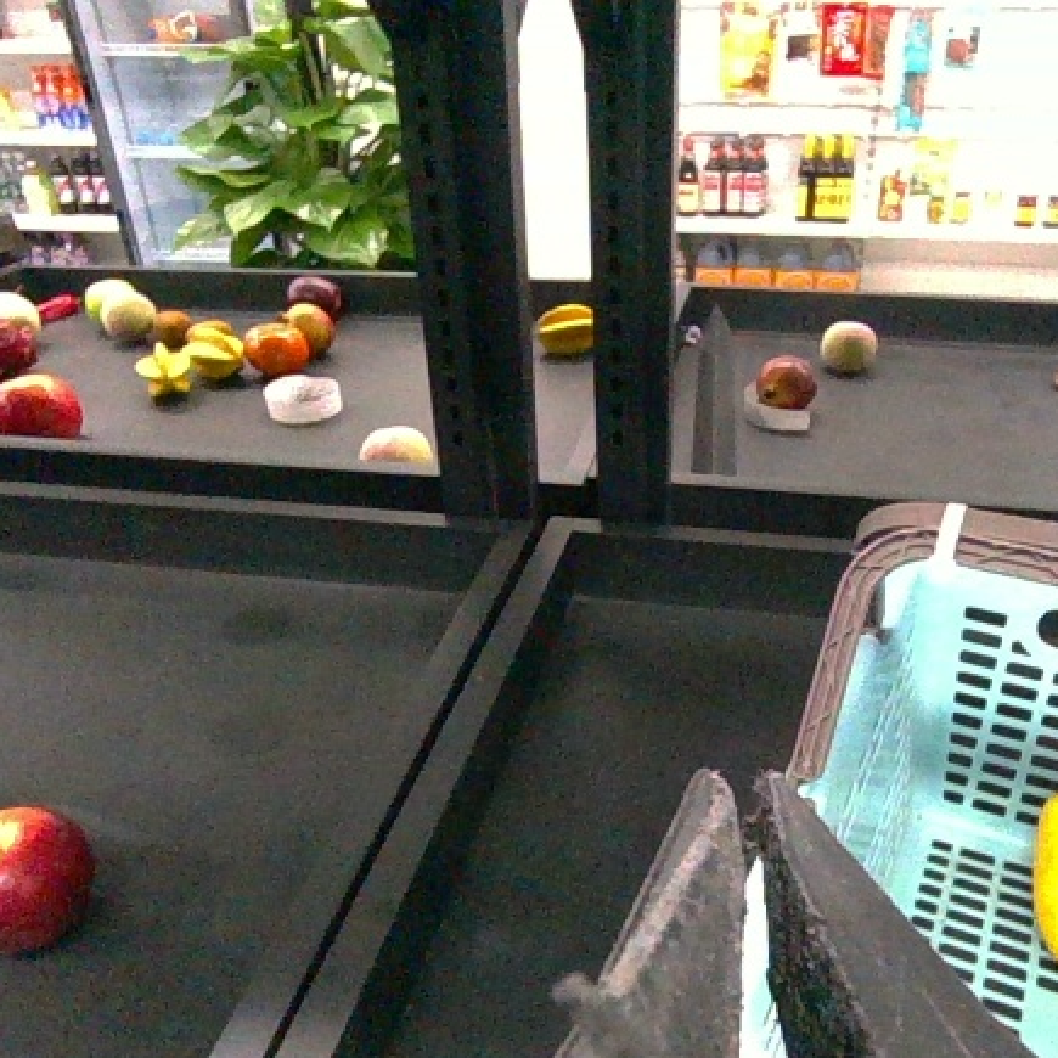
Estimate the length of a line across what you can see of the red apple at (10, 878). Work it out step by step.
Actual size ≈ 8.5 cm
Endpoints: (10, 808), (10, 954)
Size in pixels = 954 - 808 = 146 px
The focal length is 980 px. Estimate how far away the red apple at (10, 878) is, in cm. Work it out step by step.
Depth = focal length · actual size / size in pixels = 980 · 8.5 / 146 = 57.1 cm
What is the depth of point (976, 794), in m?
0.643
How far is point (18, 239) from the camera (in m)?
1.780
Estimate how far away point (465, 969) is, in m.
0.569
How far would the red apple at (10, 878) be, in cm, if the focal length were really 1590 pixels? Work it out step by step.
Depth = focal length · actual size / size in pixels = 1590 · 8.5 / 146 = 92.6 cm
